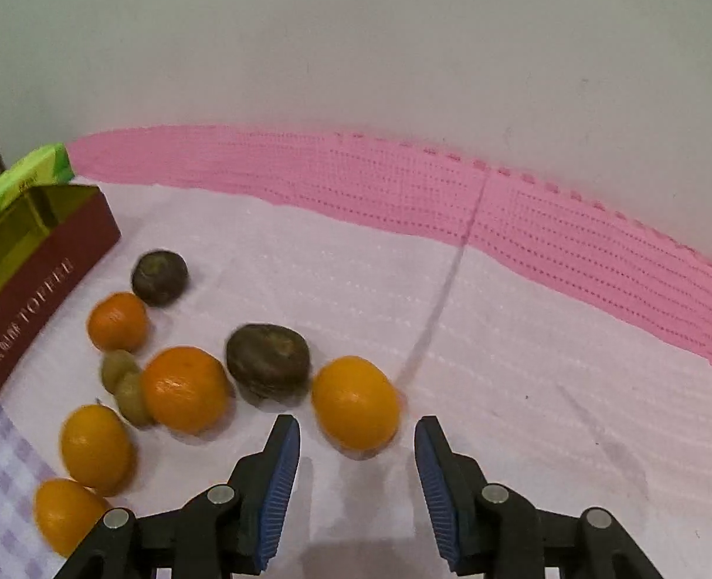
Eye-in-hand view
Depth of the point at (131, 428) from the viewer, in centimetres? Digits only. 15.0
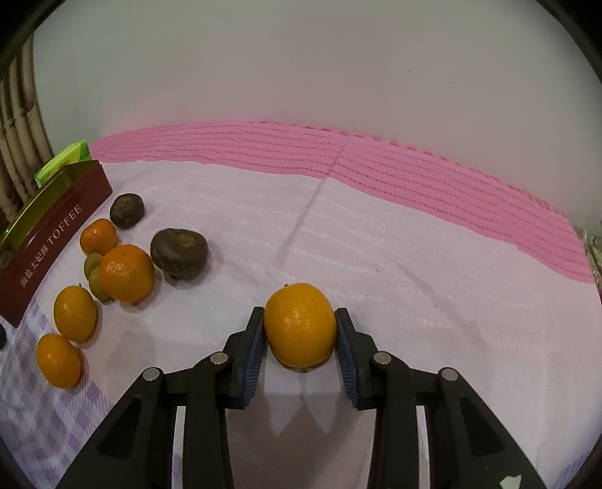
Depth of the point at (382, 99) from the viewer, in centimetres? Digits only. 25.7
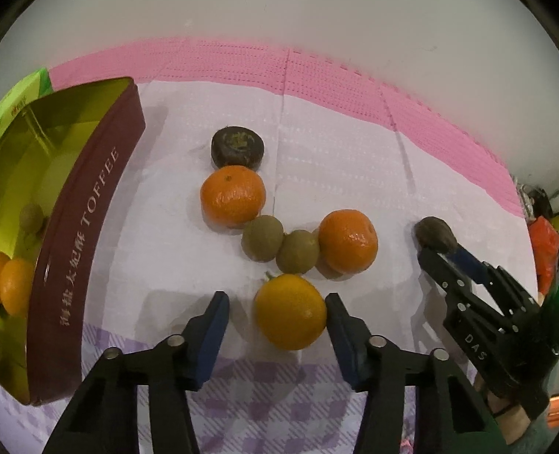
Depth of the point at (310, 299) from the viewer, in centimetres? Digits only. 10.3
